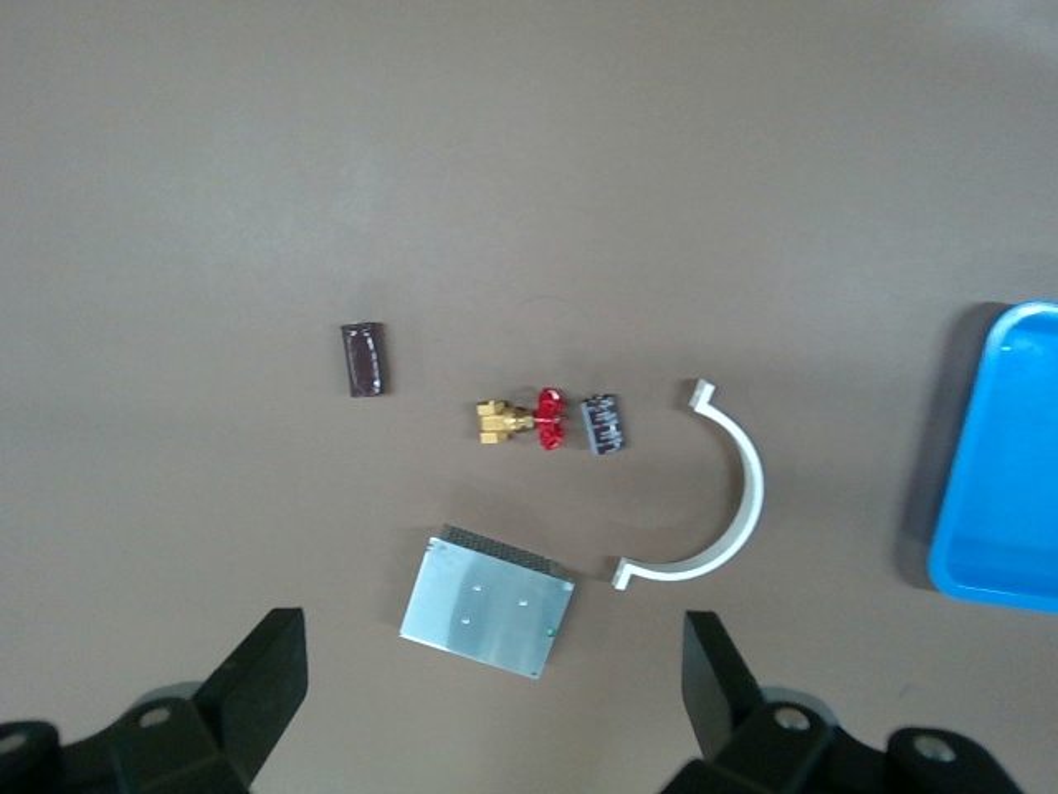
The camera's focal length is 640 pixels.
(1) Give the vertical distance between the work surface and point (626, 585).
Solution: 26 mm
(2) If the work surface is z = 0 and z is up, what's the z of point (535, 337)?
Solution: 0 mm
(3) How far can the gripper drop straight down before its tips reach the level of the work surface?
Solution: 405 mm
